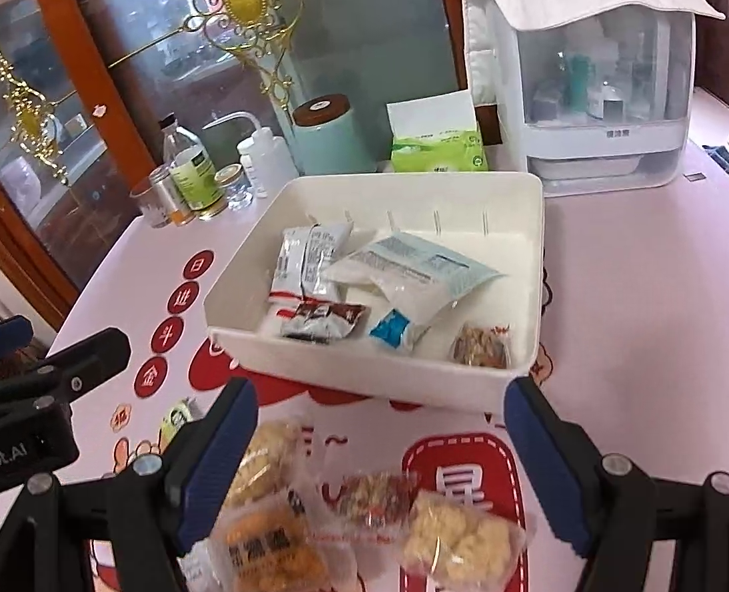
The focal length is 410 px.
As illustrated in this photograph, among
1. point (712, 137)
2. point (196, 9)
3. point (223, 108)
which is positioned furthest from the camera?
point (712, 137)

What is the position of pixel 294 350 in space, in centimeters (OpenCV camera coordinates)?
(-5.8, 4.5, 33.2)

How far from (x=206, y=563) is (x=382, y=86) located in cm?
66.6

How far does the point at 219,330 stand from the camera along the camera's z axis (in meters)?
0.356

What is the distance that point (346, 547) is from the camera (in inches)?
10.20

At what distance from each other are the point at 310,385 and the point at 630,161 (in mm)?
474

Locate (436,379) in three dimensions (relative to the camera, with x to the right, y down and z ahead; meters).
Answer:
(0.053, 0.062, 0.293)

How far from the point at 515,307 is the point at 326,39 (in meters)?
0.480

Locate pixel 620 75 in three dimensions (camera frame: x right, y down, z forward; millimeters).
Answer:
(294, -251, 350)

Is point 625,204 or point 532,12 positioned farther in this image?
point 625,204

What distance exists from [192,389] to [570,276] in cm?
43.8

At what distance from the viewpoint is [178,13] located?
490 millimetres

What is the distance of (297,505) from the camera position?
276 millimetres

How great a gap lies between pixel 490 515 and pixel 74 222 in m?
1.591

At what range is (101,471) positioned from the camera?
1.240ft

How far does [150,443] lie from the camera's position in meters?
0.392

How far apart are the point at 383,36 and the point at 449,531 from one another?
62.5cm

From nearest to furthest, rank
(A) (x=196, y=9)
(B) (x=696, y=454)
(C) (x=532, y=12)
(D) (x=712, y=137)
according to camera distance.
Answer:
(B) (x=696, y=454) < (C) (x=532, y=12) < (A) (x=196, y=9) < (D) (x=712, y=137)

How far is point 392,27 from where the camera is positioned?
0.516 m

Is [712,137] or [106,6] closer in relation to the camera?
[106,6]

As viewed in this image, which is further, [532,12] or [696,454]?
[532,12]

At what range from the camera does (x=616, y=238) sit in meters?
0.411

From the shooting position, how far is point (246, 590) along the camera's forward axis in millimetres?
238
